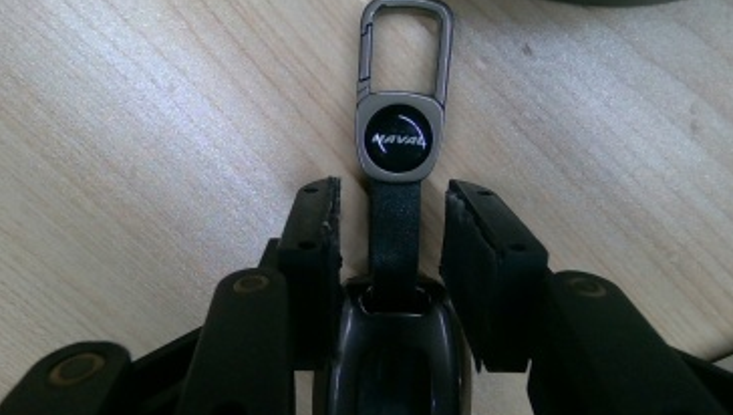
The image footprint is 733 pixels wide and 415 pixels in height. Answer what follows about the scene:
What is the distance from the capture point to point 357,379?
90mm

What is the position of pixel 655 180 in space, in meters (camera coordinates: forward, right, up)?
(0.114, 0.075, 0.007)

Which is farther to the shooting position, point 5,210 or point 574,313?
point 5,210

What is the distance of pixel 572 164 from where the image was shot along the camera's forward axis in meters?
0.113

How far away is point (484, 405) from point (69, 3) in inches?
6.03

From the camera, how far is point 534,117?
110 mm

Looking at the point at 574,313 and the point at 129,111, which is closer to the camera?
the point at 574,313

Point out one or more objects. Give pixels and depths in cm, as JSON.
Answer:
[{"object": "dark key fob", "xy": [395, 363], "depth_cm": 9.0}, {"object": "grey metal carabiner clip", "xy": [395, 140], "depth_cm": 8.7}]

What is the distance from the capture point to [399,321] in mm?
91

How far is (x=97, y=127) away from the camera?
109mm

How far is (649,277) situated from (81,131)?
15.5 cm

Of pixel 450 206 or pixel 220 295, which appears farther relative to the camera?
pixel 450 206

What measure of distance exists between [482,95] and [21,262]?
0.429 ft

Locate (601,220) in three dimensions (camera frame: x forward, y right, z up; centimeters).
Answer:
(11.7, 6.2, -0.3)

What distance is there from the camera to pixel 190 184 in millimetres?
113

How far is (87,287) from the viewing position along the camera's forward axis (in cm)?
11.9

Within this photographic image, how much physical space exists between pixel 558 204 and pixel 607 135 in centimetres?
2.1

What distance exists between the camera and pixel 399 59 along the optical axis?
4.17 inches
